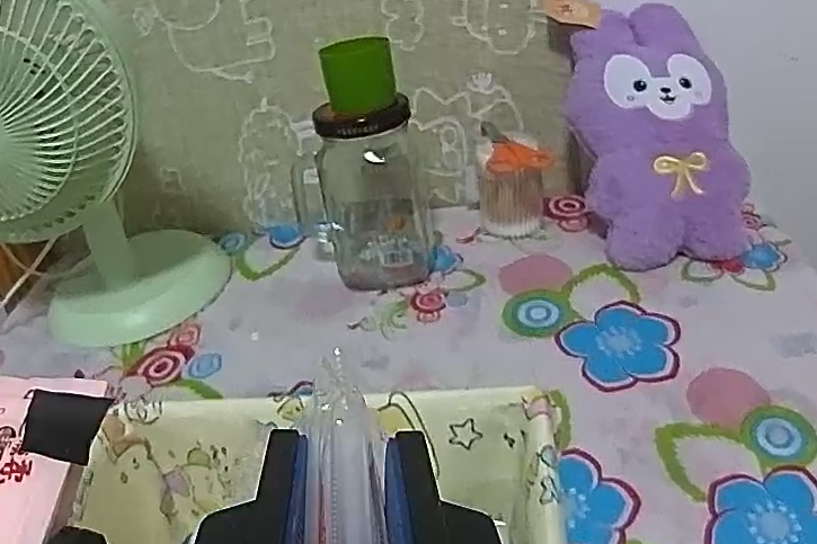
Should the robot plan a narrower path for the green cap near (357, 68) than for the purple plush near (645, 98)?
Yes.

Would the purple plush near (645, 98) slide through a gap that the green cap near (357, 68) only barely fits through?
No.

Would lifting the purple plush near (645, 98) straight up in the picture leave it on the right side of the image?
Yes.

